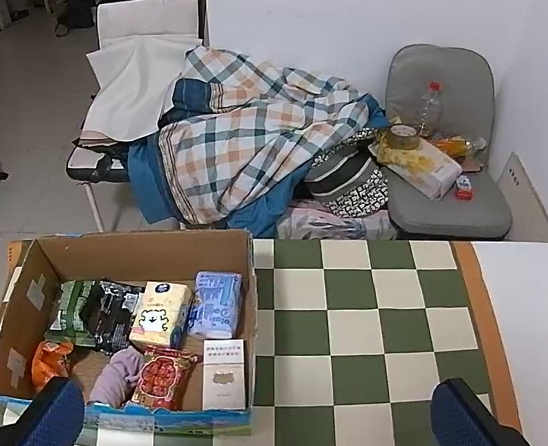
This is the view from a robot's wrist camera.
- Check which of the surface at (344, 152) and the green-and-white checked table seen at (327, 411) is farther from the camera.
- the surface at (344, 152)
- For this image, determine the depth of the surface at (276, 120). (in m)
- 1.179m
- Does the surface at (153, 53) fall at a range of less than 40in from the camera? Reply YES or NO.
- NO
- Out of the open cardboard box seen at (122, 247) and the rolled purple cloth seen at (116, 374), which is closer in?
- the rolled purple cloth
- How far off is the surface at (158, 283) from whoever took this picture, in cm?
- 57.6cm
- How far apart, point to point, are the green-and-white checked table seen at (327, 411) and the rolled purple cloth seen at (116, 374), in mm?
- 280mm
